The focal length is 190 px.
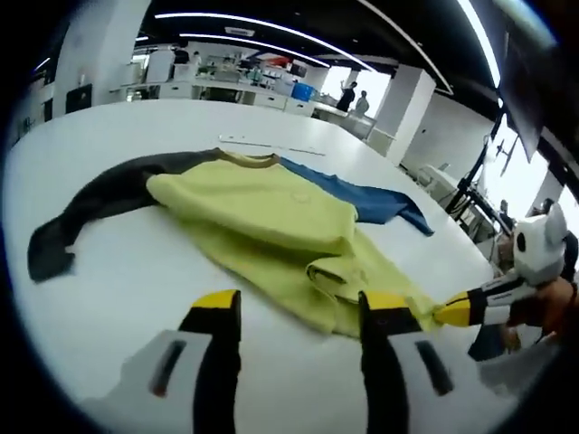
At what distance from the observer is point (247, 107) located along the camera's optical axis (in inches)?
31.99

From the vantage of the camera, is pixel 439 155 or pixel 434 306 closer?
pixel 434 306

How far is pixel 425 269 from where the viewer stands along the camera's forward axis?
0.263 metres

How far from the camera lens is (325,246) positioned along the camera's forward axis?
177 millimetres

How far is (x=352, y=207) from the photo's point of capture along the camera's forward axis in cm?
30.6

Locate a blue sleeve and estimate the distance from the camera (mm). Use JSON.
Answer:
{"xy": [362, 199], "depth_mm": 374}

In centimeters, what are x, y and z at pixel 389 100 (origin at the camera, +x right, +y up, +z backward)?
(220.5, 269.7, -363.8)

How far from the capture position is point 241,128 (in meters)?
0.510

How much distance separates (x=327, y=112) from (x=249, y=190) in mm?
3298

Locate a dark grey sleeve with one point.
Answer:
[90,203]

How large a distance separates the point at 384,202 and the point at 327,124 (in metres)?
0.836

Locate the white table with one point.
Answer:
(118, 262)

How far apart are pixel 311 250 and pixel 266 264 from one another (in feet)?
0.154

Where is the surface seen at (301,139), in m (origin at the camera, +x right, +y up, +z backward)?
(0.012, 0.235, -0.585)

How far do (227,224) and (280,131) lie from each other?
1.638 ft

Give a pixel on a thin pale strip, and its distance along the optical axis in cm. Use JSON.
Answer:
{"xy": [271, 145], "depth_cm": 46.5}

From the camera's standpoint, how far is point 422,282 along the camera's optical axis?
236 mm

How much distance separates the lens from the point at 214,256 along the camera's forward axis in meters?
0.172

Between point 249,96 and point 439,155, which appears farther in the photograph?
point 439,155

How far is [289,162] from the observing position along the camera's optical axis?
1.295 ft

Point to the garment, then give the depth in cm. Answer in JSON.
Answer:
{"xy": [262, 203], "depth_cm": 26.0}

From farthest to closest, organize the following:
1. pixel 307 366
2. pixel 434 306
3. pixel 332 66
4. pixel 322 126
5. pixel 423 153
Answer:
1. pixel 332 66
2. pixel 423 153
3. pixel 322 126
4. pixel 434 306
5. pixel 307 366
